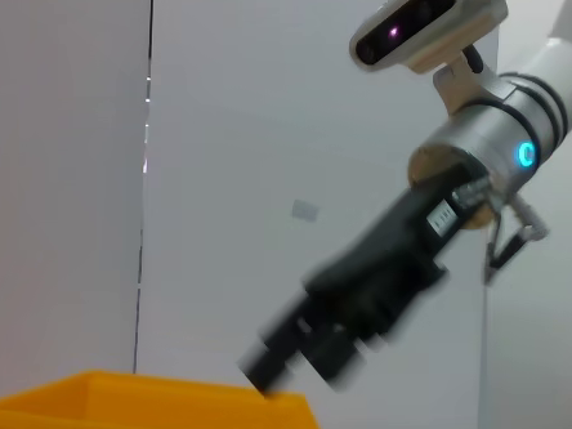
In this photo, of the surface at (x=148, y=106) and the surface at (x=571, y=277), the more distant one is the surface at (x=571, y=277).
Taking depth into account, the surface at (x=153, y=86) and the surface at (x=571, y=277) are 202.5 centimetres apart.
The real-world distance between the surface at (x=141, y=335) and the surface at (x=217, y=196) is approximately 19.1 centimetres.
